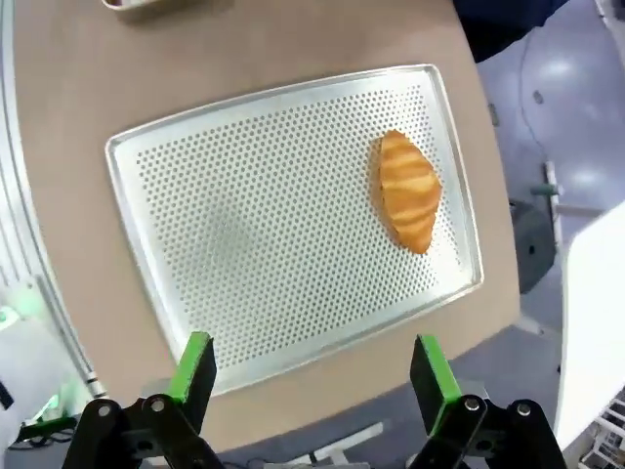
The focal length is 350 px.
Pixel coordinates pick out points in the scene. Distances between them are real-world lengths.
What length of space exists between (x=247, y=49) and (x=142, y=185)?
0.19 m

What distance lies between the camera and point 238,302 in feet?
1.25

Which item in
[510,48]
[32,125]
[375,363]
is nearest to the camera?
[32,125]

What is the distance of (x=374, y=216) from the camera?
1.352ft

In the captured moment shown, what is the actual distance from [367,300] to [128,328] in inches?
11.16

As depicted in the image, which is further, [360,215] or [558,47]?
[558,47]

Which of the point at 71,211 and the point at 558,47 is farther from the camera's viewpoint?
the point at 558,47

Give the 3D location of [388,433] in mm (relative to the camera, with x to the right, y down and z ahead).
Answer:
(367, 944, 1539)

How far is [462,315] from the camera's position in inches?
18.34

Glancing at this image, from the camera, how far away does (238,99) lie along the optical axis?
1.134 ft

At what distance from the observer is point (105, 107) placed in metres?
0.32

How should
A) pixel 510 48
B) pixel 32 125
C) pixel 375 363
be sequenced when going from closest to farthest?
pixel 32 125, pixel 375 363, pixel 510 48

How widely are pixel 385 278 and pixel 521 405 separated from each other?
0.34 m

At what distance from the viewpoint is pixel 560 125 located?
63.77 inches

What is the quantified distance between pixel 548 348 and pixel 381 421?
119.4 centimetres

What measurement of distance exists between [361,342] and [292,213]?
0.18 m

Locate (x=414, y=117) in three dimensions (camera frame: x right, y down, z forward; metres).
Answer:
(0.126, -0.154, 0.411)

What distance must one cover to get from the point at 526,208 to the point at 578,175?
1.08 meters

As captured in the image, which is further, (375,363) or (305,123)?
(375,363)

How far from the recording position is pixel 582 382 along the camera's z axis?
60.8 centimetres

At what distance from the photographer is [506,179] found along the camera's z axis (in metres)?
1.54

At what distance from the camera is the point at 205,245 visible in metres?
0.36

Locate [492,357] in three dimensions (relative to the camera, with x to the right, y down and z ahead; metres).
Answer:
(0.953, 0.616, 1.648)
